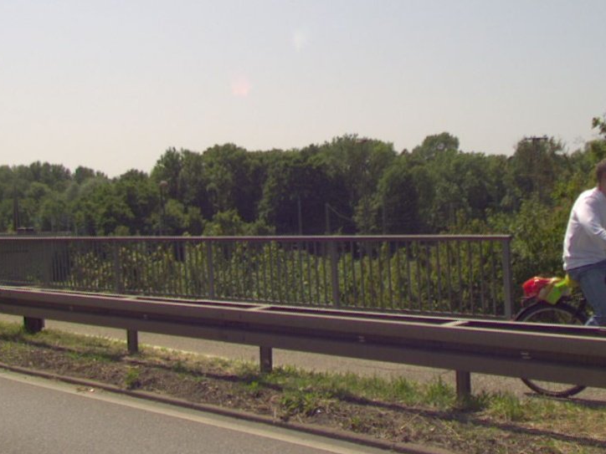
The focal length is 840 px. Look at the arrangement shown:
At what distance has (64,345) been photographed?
30.4 ft

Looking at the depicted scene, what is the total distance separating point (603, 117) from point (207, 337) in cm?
952

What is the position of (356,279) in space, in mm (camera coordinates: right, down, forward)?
(683, 665, 10801)

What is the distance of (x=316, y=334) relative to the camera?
21.5ft

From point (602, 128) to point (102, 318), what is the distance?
942 centimetres

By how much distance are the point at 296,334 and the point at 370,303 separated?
142 inches

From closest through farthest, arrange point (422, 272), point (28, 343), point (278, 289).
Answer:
point (28, 343)
point (422, 272)
point (278, 289)

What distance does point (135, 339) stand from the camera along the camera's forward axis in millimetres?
8732

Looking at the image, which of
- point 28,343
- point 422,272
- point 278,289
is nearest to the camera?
point 28,343

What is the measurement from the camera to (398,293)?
10381 mm

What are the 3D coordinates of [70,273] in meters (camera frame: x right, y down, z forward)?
(-4.05, 0.80, 14.39)

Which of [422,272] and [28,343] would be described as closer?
[28,343]

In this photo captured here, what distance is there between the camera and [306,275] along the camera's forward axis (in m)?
11.1

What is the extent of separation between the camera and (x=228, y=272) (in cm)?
1155

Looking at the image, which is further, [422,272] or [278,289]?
[278,289]

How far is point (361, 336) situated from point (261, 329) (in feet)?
3.59

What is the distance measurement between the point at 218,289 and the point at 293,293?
6.71 feet

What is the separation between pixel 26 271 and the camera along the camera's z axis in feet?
51.1

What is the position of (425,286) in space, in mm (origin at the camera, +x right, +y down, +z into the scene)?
(1512, 715, 10462)

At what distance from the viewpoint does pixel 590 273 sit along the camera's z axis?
21.0ft

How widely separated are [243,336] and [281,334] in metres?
0.37

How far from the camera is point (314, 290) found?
37.5 feet
